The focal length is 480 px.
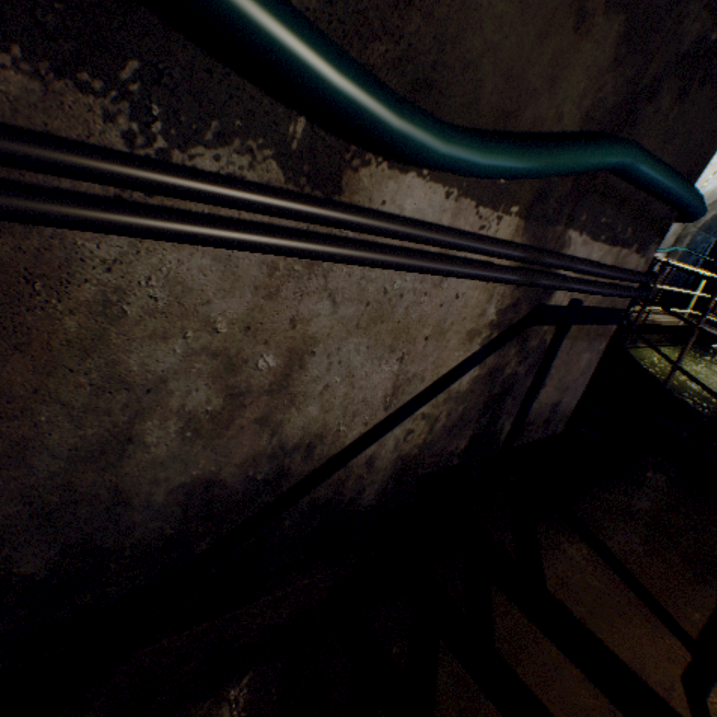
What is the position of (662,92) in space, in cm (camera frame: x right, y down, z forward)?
(129, -113, 192)

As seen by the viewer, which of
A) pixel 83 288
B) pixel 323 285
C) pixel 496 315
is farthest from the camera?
pixel 496 315

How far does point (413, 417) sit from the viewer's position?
2.09 metres

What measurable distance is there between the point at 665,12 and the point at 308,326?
1734mm

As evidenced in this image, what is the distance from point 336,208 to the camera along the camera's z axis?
3.97ft

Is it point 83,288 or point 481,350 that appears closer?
point 83,288

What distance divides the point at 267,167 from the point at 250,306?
0.37 m

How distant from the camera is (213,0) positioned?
2.51 ft

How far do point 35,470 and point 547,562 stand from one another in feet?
6.18

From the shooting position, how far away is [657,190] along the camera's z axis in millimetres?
2148

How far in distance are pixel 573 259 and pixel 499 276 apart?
1.87ft

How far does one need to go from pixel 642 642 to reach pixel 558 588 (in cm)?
31

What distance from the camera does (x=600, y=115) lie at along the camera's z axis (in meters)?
1.78

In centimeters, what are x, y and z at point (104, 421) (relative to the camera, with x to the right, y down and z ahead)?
(-63, 15, 123)

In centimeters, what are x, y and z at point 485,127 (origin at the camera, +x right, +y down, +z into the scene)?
(41, -74, 146)

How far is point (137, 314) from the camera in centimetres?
113

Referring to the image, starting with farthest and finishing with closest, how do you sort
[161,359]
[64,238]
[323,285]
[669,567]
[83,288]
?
[669,567] → [323,285] → [161,359] → [83,288] → [64,238]

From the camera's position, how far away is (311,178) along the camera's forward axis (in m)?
1.21

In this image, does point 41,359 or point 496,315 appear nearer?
point 41,359

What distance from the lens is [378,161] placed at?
4.27ft

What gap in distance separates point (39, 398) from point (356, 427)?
106cm

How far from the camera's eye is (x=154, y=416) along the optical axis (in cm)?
131

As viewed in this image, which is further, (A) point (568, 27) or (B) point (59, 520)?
(A) point (568, 27)
